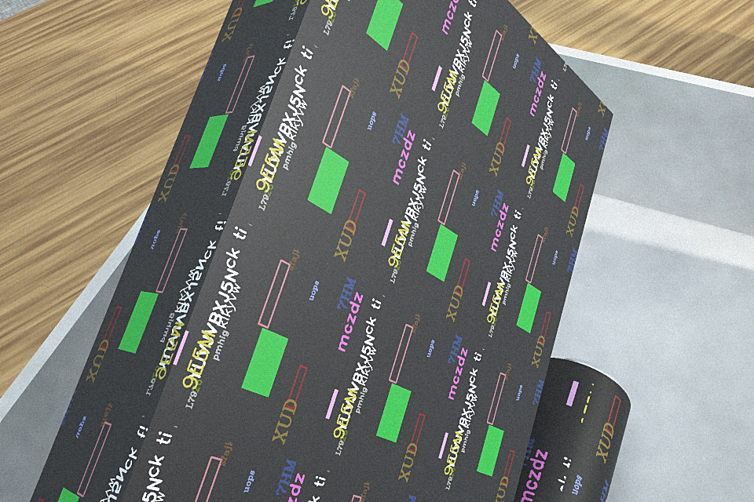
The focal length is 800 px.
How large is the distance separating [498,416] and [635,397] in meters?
0.17

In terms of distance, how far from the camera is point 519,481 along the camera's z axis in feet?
1.29

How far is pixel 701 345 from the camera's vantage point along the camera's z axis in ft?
1.66

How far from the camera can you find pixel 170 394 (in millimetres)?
236

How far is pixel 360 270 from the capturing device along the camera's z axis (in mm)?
288

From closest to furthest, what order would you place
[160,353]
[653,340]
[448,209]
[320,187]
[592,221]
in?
1. [160,353]
2. [320,187]
3. [448,209]
4. [653,340]
5. [592,221]

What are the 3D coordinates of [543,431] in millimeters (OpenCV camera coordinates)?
(85, 92, 409)

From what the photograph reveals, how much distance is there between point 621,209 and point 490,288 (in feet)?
0.89

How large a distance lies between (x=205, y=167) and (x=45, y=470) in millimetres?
112

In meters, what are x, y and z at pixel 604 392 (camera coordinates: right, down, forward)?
(0.120, 0.075, 0.424)

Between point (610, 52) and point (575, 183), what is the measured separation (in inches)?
13.66

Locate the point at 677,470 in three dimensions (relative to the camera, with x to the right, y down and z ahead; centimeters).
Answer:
(17.2, 12.6, 46.0)

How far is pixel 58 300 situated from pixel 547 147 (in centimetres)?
36.6

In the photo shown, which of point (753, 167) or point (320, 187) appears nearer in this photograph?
point (320, 187)

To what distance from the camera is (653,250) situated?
0.55 m

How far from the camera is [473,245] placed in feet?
1.09

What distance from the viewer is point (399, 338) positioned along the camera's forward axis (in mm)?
304

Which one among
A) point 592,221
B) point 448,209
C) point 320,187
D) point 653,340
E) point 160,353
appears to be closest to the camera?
point 160,353

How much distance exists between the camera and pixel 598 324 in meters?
0.52

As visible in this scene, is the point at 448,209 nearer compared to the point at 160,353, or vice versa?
the point at 160,353

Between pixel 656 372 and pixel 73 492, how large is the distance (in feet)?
1.20

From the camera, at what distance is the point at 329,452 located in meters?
0.28

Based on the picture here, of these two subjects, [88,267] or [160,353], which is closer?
[160,353]
